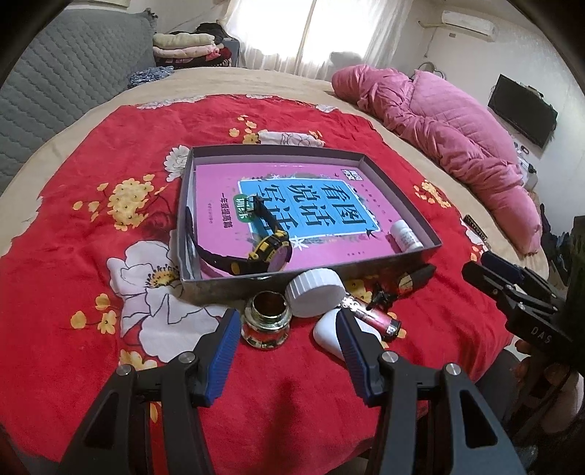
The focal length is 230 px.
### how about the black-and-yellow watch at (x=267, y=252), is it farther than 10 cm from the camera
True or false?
True

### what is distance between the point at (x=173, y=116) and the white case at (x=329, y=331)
54.5 cm

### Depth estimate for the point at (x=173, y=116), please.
40.3 cm

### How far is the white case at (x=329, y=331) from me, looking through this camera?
17.2 cm

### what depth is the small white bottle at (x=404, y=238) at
25.0 cm

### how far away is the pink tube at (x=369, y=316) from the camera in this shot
19.8 cm

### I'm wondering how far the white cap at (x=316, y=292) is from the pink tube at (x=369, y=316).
6.7 cm

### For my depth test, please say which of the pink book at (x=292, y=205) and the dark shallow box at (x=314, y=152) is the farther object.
The dark shallow box

